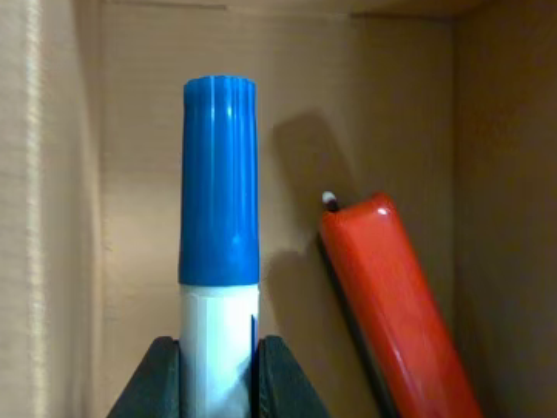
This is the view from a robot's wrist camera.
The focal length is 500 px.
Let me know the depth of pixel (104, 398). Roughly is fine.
Pixel (104, 398) appears at a camera distance of 17 centimetres.

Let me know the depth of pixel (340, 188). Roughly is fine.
Pixel (340, 188) appears at a camera distance of 18 centimetres.

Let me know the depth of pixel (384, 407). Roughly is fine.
Pixel (384, 407) appears at a camera distance of 20 centimetres.

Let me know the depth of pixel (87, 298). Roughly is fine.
Pixel (87, 298) appears at a camera distance of 12 centimetres.

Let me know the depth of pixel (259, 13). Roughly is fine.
Pixel (259, 13) appears at a camera distance of 17 centimetres.

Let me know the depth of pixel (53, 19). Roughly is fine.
Pixel (53, 19) appears at a camera distance of 8 centimetres.

